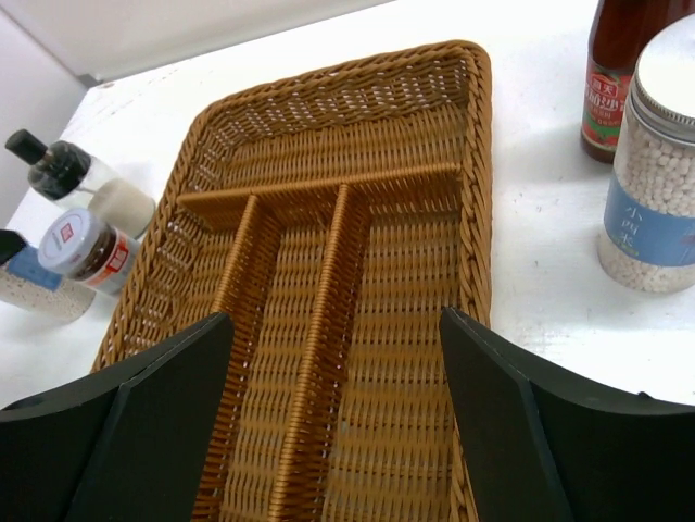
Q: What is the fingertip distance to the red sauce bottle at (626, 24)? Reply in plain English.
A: The red sauce bottle at (626, 24) is 218 mm away.
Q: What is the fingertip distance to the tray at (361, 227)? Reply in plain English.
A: The tray at (361, 227) is 191 mm away.
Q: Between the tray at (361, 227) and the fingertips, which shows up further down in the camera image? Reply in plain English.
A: In the camera image, the fingertips appear further down.
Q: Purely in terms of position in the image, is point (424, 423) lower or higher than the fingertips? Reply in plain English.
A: In the image, point (424, 423) appears lower than the fingertips.
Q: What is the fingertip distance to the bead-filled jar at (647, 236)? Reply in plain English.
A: The bead-filled jar at (647, 236) is 171 mm away.
